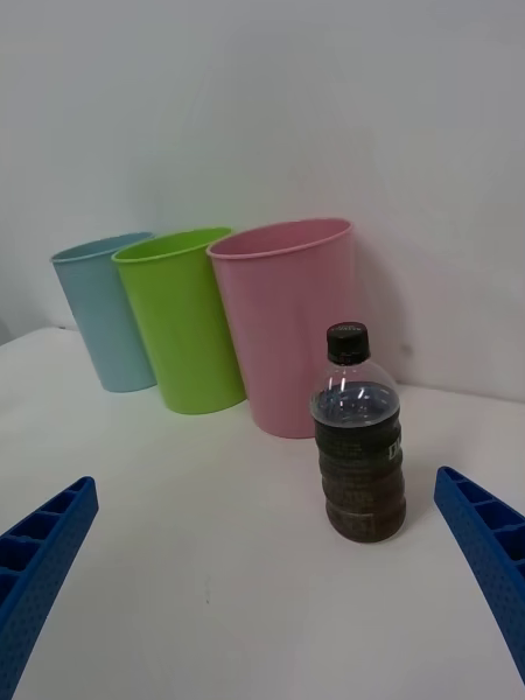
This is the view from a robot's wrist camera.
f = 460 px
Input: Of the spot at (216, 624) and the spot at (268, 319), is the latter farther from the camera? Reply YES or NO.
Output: YES
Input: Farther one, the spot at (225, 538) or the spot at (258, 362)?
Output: spot at (258, 362)
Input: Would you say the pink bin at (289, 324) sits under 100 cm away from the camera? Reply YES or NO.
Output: YES
